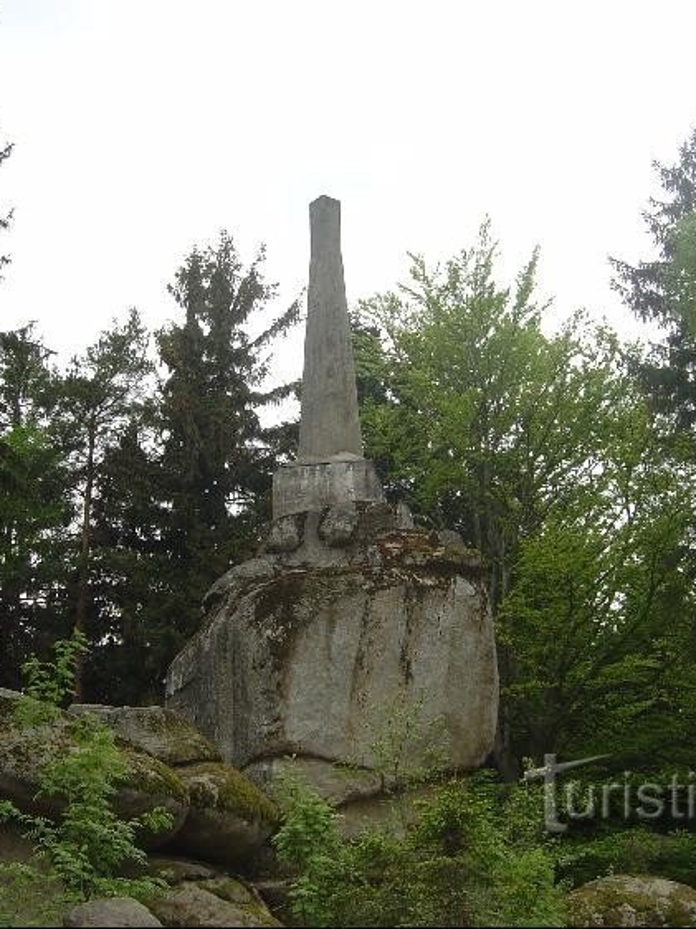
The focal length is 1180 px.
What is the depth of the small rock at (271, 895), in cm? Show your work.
Edges: (279, 878), (279, 918)
Real size ~ 29.1 cm
Size in pixels = 918 - 878 = 40 px
Depth = focal length * real size / size in pixels = 1180 * 29.1 / 40 = 858.5 cm
